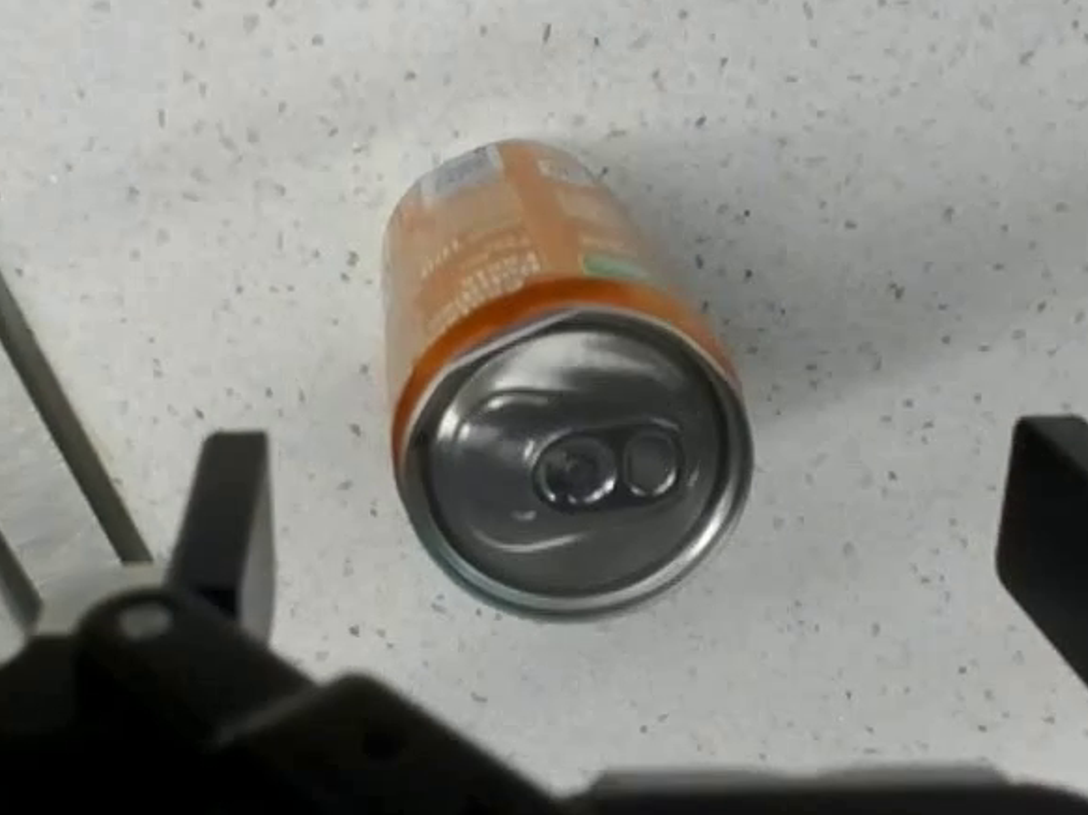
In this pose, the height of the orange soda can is 10.5 centimeters.
